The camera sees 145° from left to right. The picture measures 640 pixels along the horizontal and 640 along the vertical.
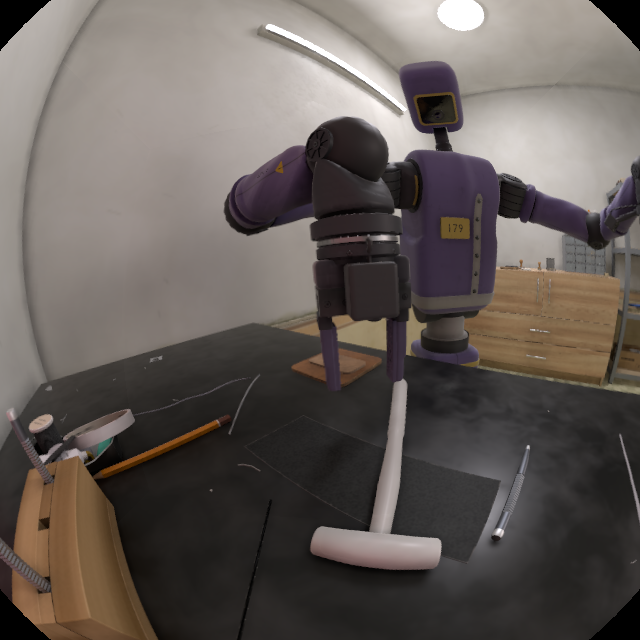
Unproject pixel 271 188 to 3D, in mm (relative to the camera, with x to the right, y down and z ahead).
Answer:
(-45, -122, 209)

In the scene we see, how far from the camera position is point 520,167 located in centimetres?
143.6

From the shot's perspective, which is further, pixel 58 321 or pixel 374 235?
pixel 58 321

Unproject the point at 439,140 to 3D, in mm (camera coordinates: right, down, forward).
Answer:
(243, -365, 381)

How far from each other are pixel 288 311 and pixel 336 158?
75.7cm

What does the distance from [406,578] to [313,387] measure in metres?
0.240

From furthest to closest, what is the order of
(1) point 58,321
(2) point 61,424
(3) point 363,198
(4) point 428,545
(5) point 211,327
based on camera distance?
(5) point 211,327
(1) point 58,321
(2) point 61,424
(3) point 363,198
(4) point 428,545

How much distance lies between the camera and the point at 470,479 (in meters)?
0.130

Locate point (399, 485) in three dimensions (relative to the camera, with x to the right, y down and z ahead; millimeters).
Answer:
(51, 107, 133)

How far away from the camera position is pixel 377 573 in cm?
8.1

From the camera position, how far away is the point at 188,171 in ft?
1.871

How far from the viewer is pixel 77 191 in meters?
0.360

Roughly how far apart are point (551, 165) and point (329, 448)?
265.7 cm

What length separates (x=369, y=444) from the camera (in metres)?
0.191

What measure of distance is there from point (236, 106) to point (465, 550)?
3.547ft

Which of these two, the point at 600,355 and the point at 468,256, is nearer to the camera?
the point at 468,256

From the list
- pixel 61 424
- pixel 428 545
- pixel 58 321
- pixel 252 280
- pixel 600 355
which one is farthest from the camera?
pixel 600 355

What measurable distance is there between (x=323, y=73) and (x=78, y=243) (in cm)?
130.7

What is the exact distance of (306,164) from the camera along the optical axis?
167mm

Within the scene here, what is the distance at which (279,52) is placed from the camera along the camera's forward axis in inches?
25.85

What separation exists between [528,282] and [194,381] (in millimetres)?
1986

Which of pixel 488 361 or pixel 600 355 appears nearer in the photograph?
pixel 600 355

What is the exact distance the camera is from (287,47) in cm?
67.3
